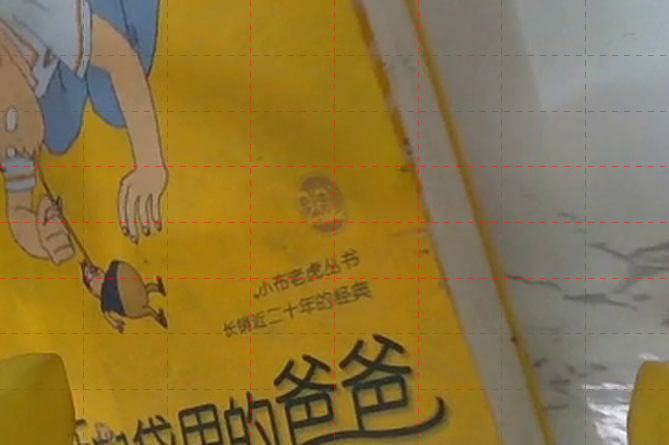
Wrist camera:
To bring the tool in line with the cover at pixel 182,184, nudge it left.
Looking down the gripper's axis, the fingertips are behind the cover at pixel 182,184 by 4.1 centimetres.
